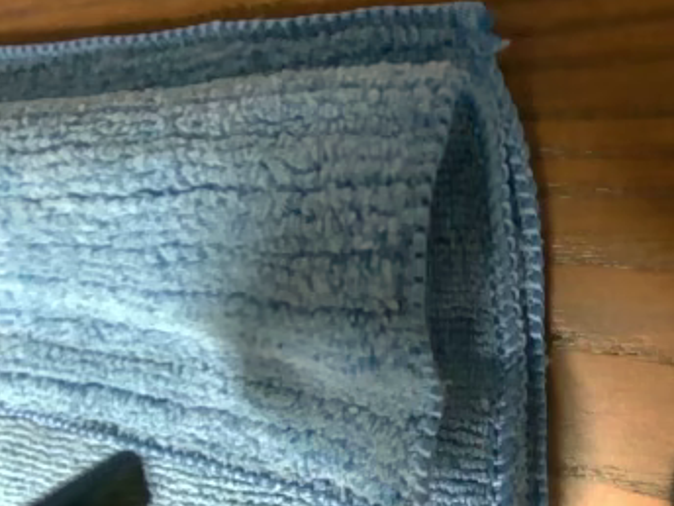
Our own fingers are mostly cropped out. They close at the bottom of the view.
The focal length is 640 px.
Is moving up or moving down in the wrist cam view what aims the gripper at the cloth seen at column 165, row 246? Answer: Up
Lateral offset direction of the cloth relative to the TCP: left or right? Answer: Left
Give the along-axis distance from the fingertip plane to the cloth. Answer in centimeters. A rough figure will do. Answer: 3 cm
